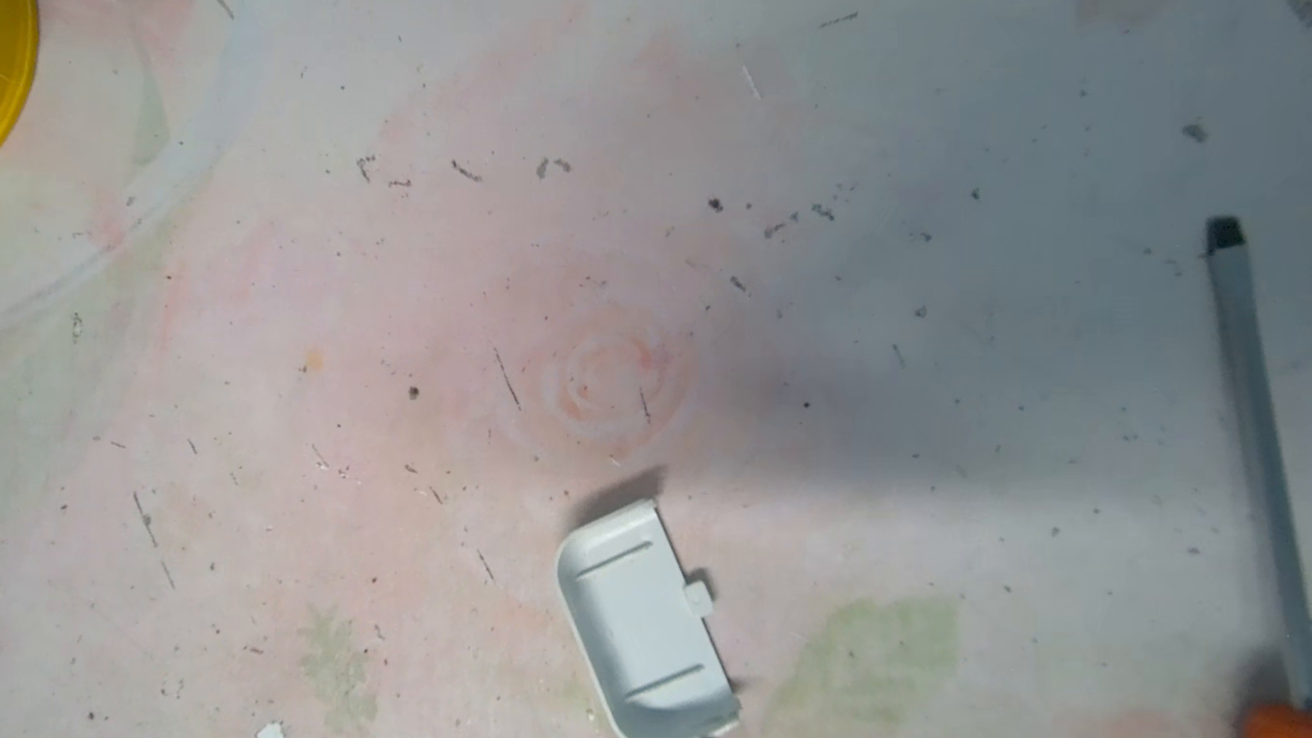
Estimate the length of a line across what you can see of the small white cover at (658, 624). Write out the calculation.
Actual size ≈ 3.5 cm
Endpoints: (584, 653), (711, 604)
Size in the image = √((711 - 584)² + (653 - 604)²) = 136 px
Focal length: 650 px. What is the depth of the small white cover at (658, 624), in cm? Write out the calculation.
Distance from the camera = focal length × actual size / size in the image = 650 × 3.5 / 136 = 16.7 cm
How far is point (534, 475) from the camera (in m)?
0.178
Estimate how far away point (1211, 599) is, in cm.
14.7
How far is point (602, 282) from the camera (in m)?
0.175
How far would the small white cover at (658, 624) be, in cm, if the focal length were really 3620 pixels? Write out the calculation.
Distance from the camera = focal length × actual size / size in the image = 3620 × 3.5 / 136 = 93.2 cm
